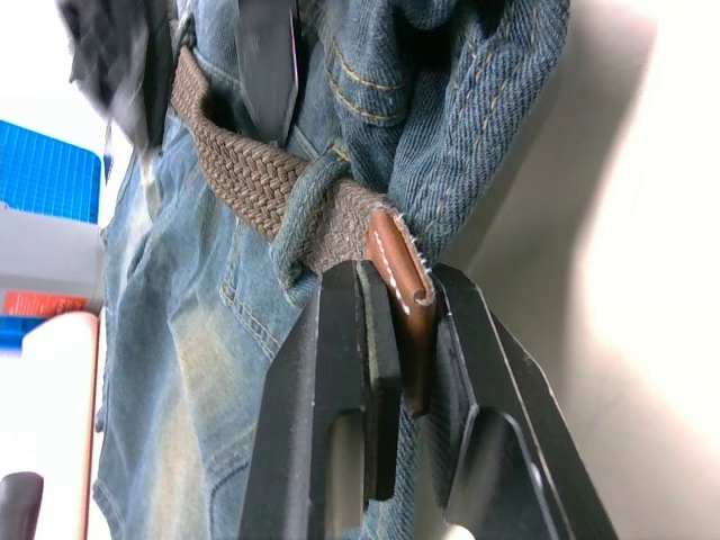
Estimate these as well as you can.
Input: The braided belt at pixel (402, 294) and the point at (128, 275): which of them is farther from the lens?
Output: The point at (128, 275).
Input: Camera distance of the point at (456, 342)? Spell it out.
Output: Seven centimetres.
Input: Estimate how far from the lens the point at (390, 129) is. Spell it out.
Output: Eleven centimetres.
